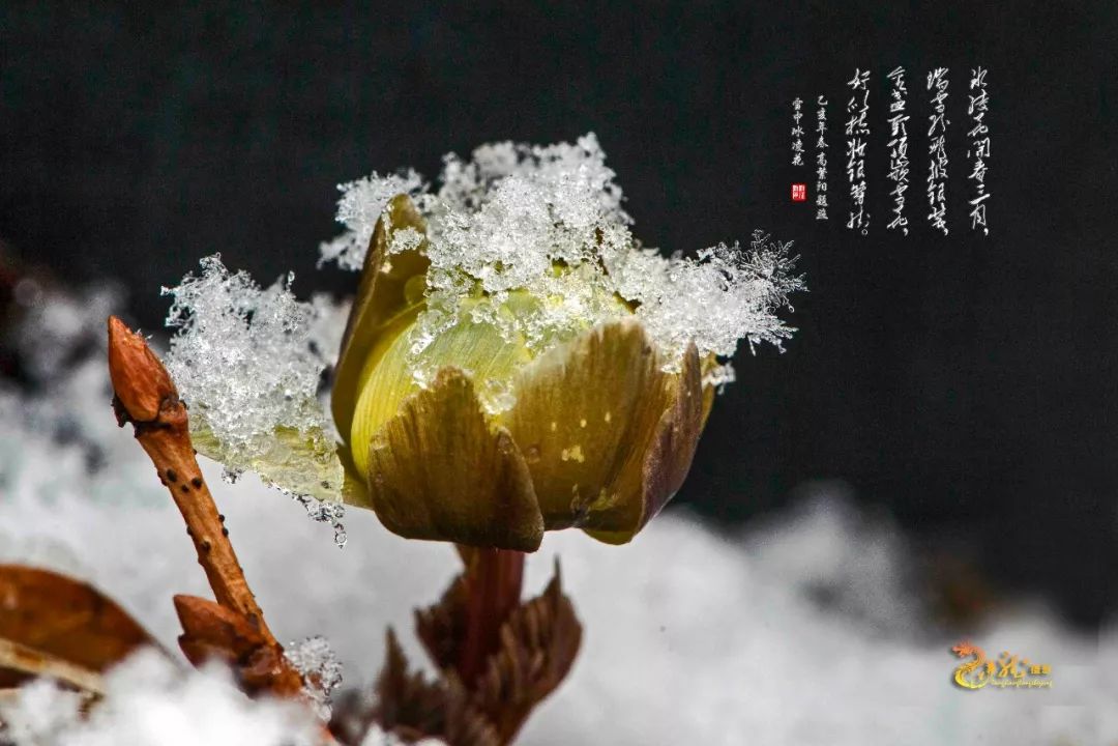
is the yellow flower at (506, 412) nearer to camera compared to the red stem at (489, 605)
=> yes
camera to the flower petal at (376, 305) distance pls
A rough figure will do. Tell me briefly.
=> 3 in or so.
Is the brown twig at (185, 481) less than 2 in away from where the picture was taken?
=> no
State how much farther from the camera point (840, 389) is than point (472, 495). A rough figure will do. Tell me briefly.
=> Looks like 2 in.
